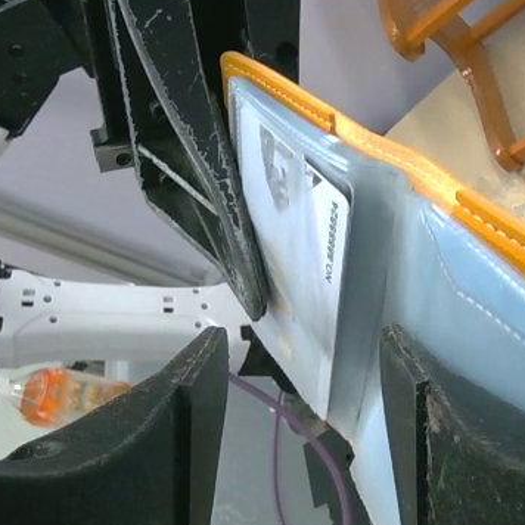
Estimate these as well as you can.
Q: What lateral offset do the fingertips have to make up to be aligned with the pale blue pocket at pixel (519,310) (centimetres)? Return JSON. Use signs: + is left.
A: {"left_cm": -3.7}
Q: how far to the white credit card at pixel (301,242) from the fingertips
Measure in centimetres. Return JSON.
A: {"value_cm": 2.4}
Q: From the camera, how far is the pale blue pocket at pixel (519,310) (centimetres)? Return JSON.
A: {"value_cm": 9.7}
